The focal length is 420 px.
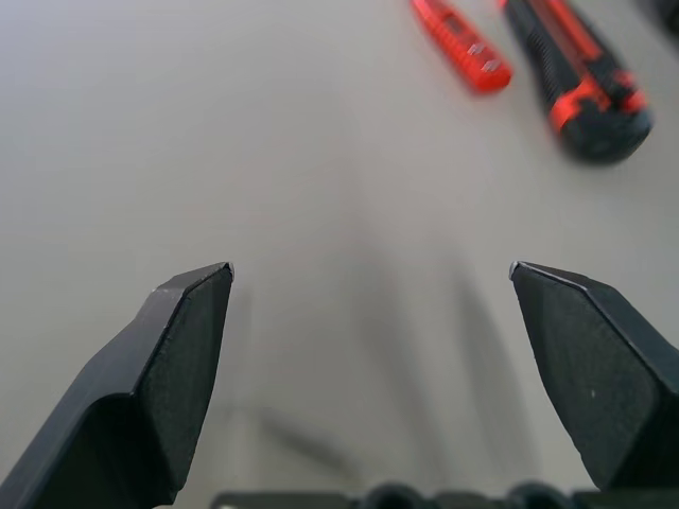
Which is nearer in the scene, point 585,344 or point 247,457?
point 585,344

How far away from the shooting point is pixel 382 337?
0.14 m

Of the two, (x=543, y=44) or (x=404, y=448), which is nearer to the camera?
(x=404, y=448)

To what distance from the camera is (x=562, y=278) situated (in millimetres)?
83

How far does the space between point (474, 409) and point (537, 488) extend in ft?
0.25

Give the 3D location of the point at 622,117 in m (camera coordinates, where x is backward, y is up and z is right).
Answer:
(-0.175, 0.058, 0.119)

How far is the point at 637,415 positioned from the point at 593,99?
162 millimetres

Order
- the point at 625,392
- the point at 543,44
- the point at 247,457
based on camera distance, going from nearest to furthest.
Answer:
the point at 625,392 < the point at 247,457 < the point at 543,44

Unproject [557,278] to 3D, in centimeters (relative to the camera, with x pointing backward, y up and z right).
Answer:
(-8.4, -0.5, 4.4)

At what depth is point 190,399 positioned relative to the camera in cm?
7.3

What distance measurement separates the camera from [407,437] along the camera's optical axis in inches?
4.73

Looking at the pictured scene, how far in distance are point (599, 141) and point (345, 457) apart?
16.0 cm

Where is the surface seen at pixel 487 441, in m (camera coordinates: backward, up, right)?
(-0.120, -0.054, 0.043)

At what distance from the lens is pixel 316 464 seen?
0.12 m

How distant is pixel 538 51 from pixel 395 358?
6.69 inches

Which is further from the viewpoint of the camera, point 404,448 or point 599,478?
point 404,448

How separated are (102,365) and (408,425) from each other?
0.291ft

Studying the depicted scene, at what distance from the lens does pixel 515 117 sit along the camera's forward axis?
19.9 centimetres

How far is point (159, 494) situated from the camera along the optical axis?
0.07 m

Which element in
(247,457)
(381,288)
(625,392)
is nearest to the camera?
(625,392)

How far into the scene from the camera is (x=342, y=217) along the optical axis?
0.16m

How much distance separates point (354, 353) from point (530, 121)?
5.70 inches

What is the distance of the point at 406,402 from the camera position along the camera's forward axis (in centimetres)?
12.5
